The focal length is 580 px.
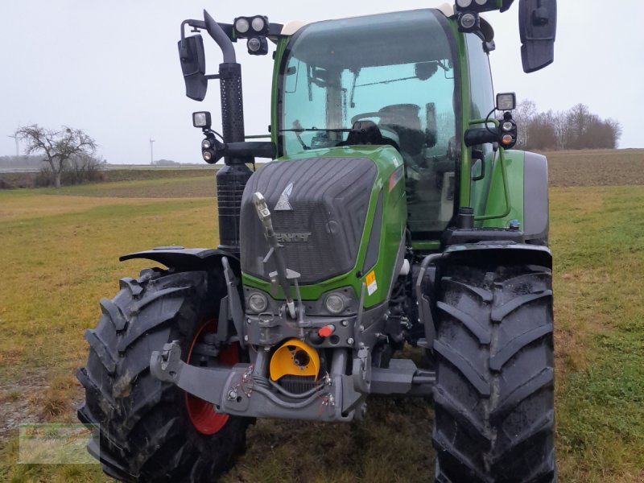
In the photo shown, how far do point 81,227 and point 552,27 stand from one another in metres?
17.5

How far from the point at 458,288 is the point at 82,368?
6.52 feet

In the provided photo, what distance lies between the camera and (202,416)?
10.5ft

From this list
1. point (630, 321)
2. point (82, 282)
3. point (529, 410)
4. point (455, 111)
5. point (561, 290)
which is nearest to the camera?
point (529, 410)

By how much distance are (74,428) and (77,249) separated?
1001 cm

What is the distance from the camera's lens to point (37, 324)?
21.6 feet

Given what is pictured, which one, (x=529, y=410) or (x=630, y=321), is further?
(x=630, y=321)

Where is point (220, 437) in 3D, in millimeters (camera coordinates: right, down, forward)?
(-569, 1094, 3211)

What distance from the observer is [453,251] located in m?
2.80

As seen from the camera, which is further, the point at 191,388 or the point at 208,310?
the point at 208,310

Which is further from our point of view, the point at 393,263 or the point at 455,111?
the point at 455,111

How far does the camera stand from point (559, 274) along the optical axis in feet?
24.9

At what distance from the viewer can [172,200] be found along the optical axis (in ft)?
98.6

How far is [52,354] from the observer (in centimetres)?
553

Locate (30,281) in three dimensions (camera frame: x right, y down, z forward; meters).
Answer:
(-4.76, 0.65, 9.38)

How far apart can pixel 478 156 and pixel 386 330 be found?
1.61m

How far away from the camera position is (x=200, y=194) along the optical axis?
33531mm

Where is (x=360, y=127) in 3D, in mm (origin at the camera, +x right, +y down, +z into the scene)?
(238, -709, 3580)

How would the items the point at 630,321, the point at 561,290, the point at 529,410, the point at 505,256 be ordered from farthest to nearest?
the point at 561,290 → the point at 630,321 → the point at 505,256 → the point at 529,410

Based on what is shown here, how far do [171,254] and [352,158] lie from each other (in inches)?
45.0

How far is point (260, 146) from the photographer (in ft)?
13.5

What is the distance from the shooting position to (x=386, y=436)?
352cm

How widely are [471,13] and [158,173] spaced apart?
58331 mm
